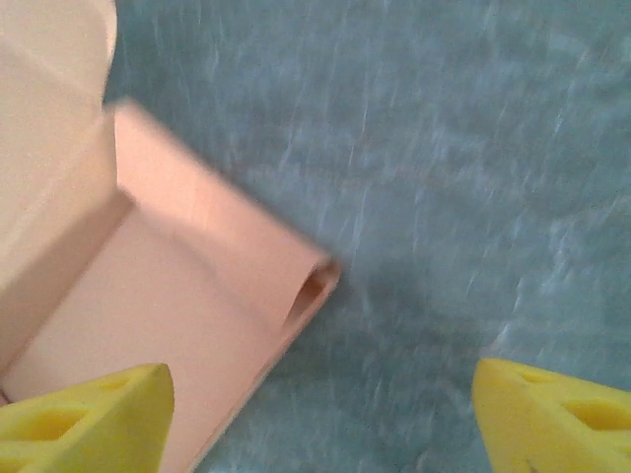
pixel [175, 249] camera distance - 17.7 cm
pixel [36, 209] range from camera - 14.7 cm
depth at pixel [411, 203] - 16.1 cm
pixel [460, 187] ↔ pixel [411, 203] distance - 2.1 cm
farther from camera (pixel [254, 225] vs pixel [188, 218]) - Pixel [188, 218]
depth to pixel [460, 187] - 15.8 cm
